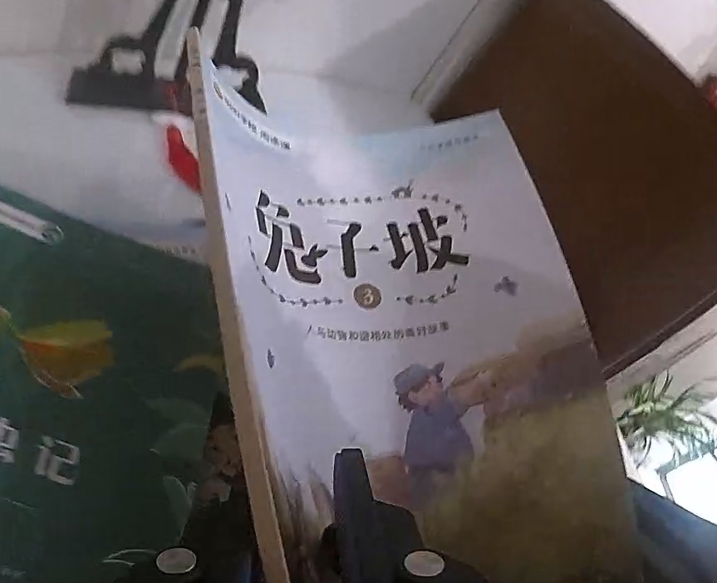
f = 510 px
**Question:** How long would a straight line from the spot at column 135, row 189 to the pale book at column 413, row 326 be?
**Answer:** about 20.3 cm

**Question:** The spot at column 294, row 17 farther than the spot at column 279, row 311 by?
**Answer:** about 26.1 cm

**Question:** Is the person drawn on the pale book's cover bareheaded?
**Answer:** No, the person is wearing a cap.

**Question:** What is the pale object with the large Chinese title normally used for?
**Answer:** It is a book, which is normally used for reading.

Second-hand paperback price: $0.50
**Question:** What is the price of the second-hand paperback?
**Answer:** The second-hand paperback costs $0.50.

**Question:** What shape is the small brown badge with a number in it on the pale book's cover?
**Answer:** The badge is a circle.

**Question:** Not the pixel distance, the real one: how far is the spot at column 222, row 31 from the spot at column 252, row 159?
**Answer:** about 20.2 cm

**Question:** For this image, is the spot at column 222, row 31 less than 20 cm away from the camera? Reply YES or NO.
**Answer:** NO

